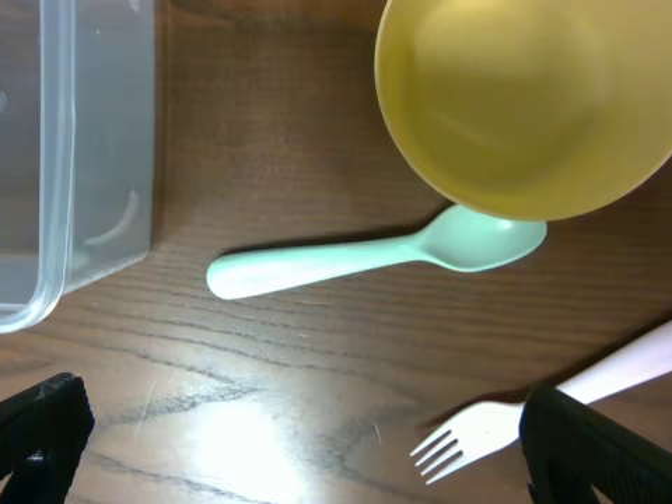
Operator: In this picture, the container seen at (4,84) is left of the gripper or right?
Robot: left
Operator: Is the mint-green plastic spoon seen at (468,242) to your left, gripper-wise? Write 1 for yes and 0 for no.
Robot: 0
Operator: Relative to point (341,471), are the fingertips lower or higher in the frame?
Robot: higher
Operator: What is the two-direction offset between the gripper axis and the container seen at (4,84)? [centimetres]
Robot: 15.3 to the left, then 5.2 up
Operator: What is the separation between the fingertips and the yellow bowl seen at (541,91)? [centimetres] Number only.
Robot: 19.2
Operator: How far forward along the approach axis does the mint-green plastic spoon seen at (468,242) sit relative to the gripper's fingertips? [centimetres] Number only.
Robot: 12.3
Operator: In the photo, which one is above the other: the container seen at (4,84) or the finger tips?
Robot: the container seen at (4,84)
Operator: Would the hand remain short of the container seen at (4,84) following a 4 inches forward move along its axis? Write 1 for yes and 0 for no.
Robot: 1
